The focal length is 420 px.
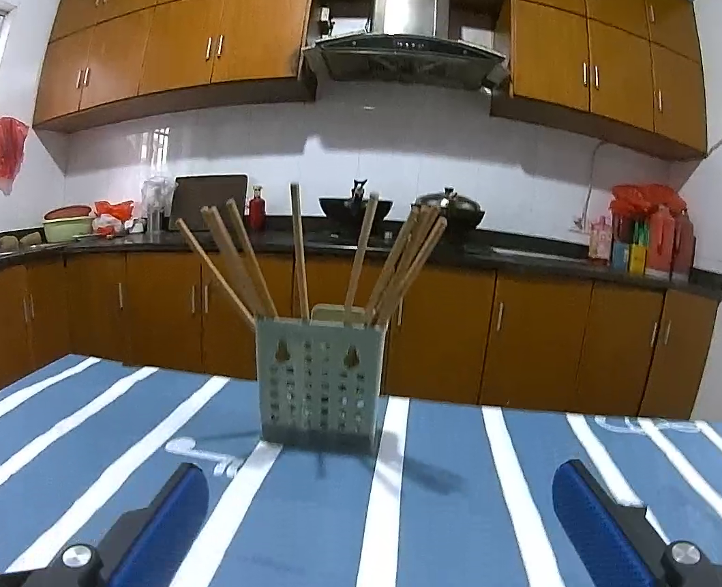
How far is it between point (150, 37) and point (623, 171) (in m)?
2.573

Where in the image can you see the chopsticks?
(247, 268)

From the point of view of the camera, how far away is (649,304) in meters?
1.488

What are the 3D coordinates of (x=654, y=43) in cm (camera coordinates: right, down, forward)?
(143.6, -135.2, 145.5)

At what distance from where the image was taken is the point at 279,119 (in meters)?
2.032

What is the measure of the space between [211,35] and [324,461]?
1966 millimetres

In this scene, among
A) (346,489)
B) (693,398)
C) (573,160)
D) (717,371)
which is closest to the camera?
(346,489)

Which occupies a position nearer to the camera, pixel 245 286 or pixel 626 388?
pixel 245 286

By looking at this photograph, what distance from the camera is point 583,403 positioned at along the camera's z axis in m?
1.583

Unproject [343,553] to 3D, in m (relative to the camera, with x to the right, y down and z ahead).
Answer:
(-0.016, 0.197, 0.275)

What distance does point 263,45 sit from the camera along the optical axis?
1.610 meters

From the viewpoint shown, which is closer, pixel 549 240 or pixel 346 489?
pixel 346 489

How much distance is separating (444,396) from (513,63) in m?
1.479

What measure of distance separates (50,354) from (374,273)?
150.2cm

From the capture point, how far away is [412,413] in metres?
0.530

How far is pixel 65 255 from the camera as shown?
5.268ft

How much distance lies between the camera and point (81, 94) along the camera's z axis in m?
1.689

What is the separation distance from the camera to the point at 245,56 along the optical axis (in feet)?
5.331
